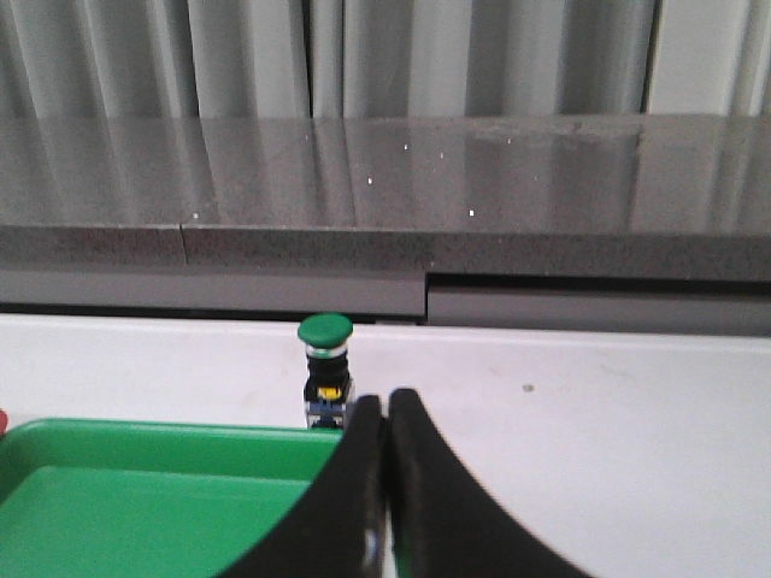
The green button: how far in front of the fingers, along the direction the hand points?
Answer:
26.3 centimeters
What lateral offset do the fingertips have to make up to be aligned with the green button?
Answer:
left 4.3 centimeters
